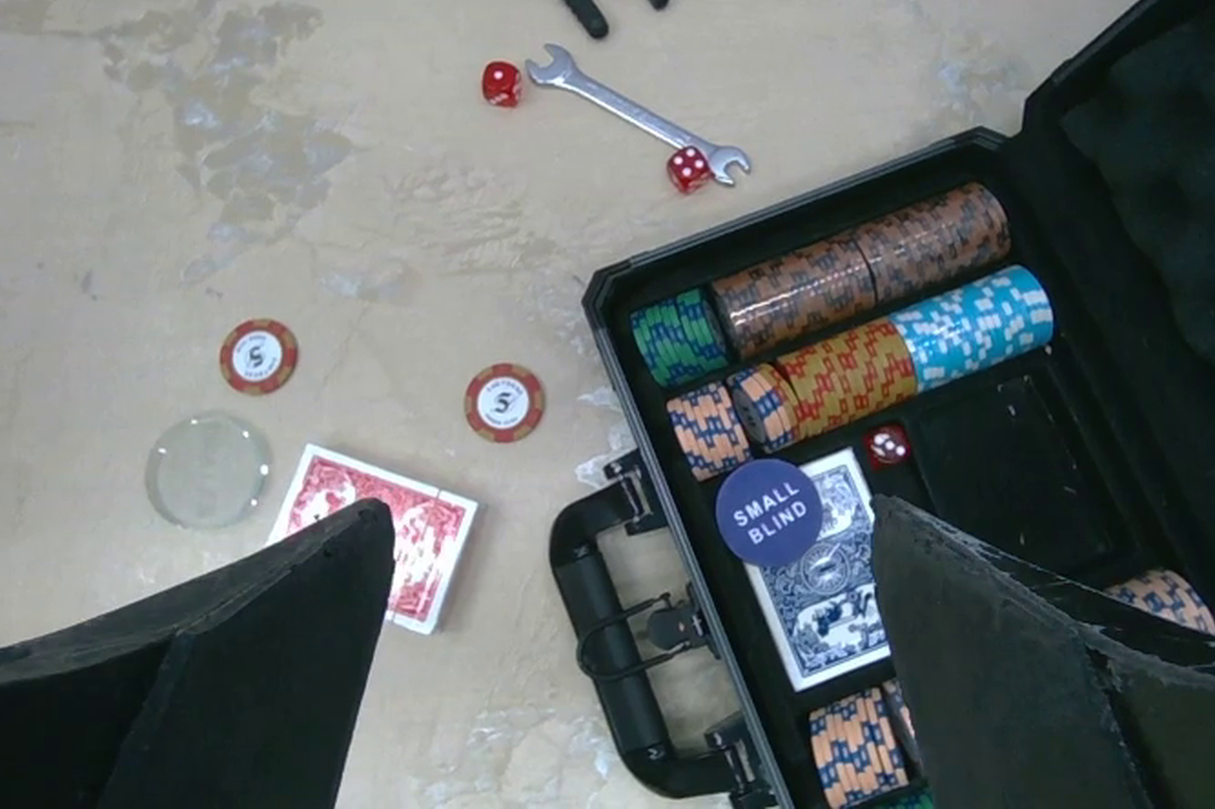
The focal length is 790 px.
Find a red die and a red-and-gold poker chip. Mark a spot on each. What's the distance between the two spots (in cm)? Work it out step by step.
Red die: pixel (500, 75), depth ~ 41.7 cm
Red-and-gold poker chip: pixel (259, 352), depth ~ 40.7 cm
Difference in the image plane ~ 19.1 cm
Depth difference = 41.7 - 40.7 = 1.0 cm
Straight-line distance = sqrt(difference in the image plane**2 + depth difference**2) = sqrt(19.1**2 + 1.0**2) = 19.1 cm
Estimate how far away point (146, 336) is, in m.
0.413
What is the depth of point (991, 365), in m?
0.361
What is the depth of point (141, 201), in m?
0.428
